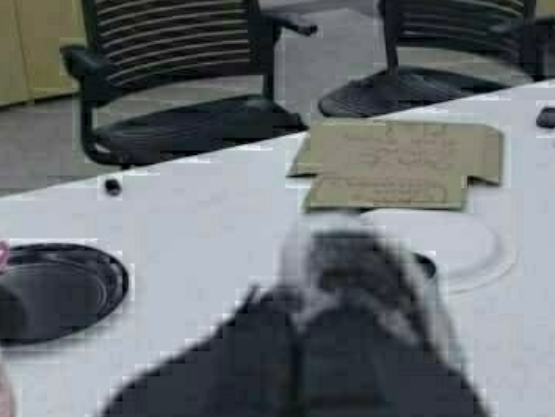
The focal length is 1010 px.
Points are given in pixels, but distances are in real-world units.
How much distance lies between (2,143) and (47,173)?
392mm

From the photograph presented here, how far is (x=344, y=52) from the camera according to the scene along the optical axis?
4.373 m

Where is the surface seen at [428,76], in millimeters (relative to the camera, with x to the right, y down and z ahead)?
(365, -321, 2418)

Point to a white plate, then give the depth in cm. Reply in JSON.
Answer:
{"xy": [463, 245], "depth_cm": 104.5}

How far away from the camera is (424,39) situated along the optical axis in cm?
240.1

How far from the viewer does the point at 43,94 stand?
408.6 cm

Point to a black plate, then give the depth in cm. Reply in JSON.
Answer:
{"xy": [49, 287], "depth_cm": 101.7}

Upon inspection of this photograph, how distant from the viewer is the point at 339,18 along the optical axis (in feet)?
16.097

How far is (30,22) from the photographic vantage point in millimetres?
3961

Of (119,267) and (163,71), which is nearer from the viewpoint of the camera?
(119,267)

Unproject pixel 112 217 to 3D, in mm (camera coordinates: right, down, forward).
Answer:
(-190, 10, 1171)

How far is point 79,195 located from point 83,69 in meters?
0.861

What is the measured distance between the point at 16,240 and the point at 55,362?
0.268 m

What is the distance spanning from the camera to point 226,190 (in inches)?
47.99

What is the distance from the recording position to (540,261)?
1.013m

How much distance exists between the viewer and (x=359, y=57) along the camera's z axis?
14.133ft

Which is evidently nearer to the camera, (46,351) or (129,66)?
(46,351)

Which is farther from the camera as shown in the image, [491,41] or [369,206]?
[491,41]

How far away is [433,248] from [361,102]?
1261 millimetres
